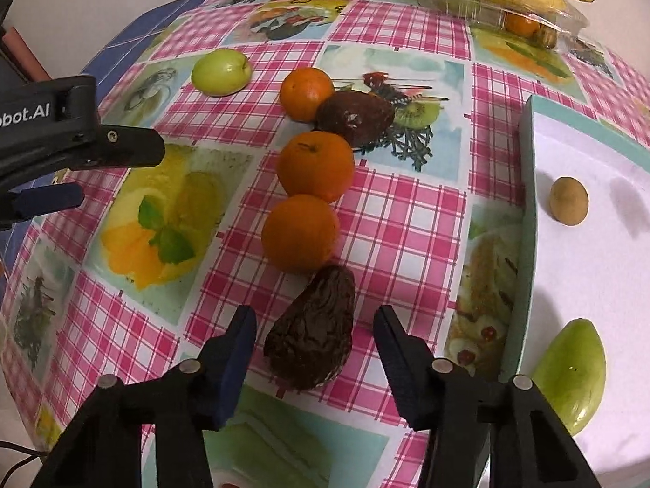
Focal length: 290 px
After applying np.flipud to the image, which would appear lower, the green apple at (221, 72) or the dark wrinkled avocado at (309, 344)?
the green apple

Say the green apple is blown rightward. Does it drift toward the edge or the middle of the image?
the middle

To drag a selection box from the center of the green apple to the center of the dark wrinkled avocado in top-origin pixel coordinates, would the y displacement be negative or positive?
positive

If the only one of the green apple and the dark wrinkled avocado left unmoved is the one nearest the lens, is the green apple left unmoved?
no

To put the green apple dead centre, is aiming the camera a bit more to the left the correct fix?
yes

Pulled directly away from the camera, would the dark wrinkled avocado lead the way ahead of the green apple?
no

